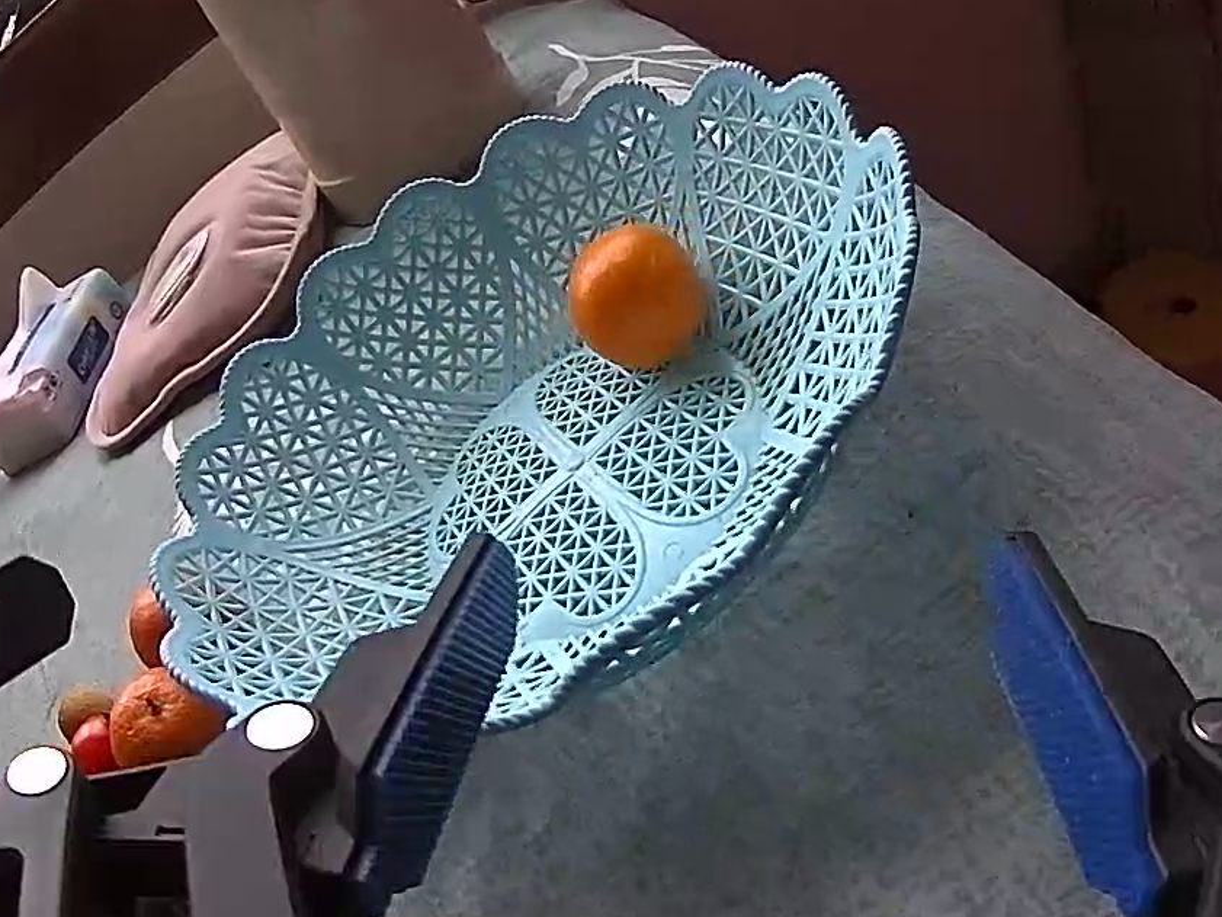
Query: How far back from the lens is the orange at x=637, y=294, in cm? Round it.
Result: 24 centimetres
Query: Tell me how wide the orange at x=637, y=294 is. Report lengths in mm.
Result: 40 millimetres
